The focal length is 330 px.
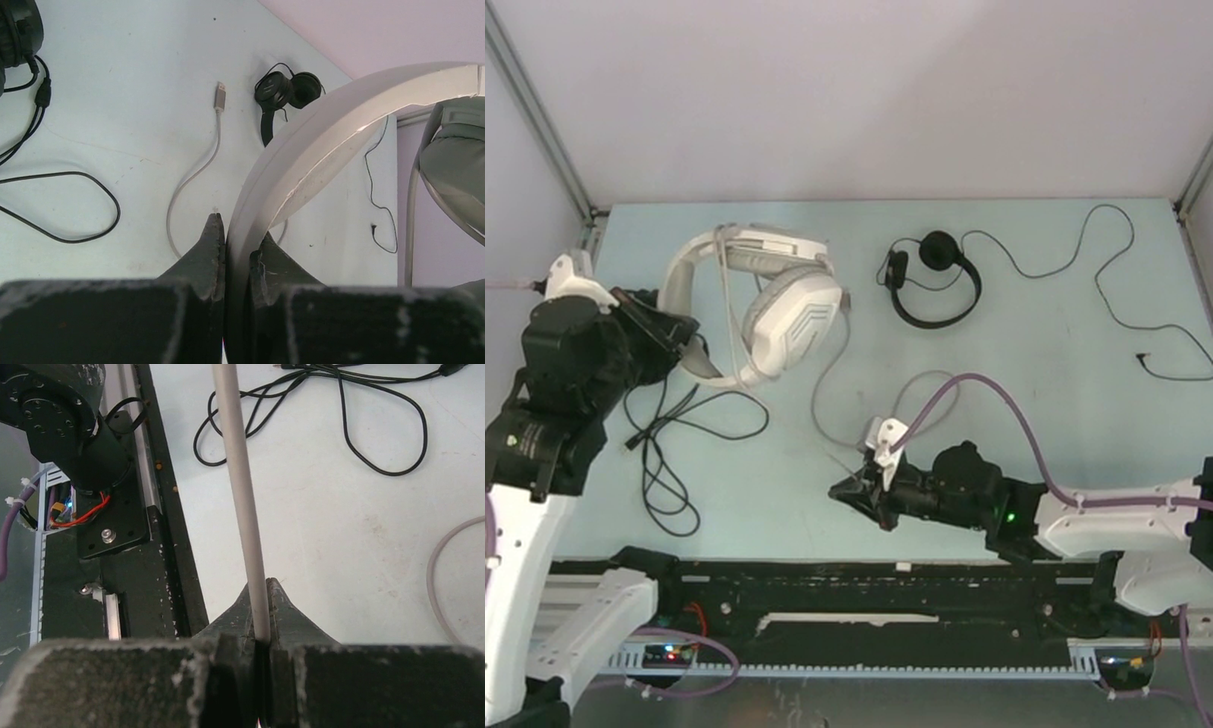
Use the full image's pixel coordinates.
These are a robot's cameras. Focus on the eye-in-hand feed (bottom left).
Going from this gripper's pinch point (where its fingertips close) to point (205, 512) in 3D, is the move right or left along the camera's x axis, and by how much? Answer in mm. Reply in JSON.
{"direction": "left", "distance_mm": 46}

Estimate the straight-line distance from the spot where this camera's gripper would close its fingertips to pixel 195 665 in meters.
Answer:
0.117

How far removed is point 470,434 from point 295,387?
20.2 centimetres

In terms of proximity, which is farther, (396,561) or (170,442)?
(170,442)

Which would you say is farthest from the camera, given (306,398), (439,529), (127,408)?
(127,408)

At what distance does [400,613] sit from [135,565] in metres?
0.236

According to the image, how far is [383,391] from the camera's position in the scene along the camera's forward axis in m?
0.366

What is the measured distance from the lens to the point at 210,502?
337 mm

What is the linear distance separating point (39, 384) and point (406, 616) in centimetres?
32.5

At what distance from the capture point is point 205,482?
0.351 metres

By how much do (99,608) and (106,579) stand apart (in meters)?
0.029

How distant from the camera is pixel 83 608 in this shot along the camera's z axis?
0.299 metres

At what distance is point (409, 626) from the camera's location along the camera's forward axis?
0.243 meters

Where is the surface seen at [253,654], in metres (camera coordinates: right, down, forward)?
(0.003, 0.024, 0.073)

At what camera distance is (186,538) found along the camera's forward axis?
32.6cm

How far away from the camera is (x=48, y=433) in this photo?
10.69 inches

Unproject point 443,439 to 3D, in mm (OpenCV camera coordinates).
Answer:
(207, -109, 319)

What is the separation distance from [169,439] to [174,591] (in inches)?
7.63

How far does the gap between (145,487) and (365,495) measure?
0.230 m

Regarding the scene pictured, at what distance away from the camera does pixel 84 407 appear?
267 millimetres

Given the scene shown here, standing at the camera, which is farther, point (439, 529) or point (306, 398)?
point (306, 398)

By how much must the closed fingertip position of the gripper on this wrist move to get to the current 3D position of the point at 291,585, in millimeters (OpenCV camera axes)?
(33, 15, 129)

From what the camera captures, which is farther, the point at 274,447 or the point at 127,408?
the point at 127,408

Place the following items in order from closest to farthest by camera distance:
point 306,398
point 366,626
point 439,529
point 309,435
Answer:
1. point 366,626
2. point 439,529
3. point 309,435
4. point 306,398

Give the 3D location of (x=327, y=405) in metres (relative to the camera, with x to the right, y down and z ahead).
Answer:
(0.099, -0.163, 0.372)

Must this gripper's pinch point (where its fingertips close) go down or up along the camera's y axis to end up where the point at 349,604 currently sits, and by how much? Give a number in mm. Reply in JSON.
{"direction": "down", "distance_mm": 30}

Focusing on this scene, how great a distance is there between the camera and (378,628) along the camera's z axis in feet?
0.810
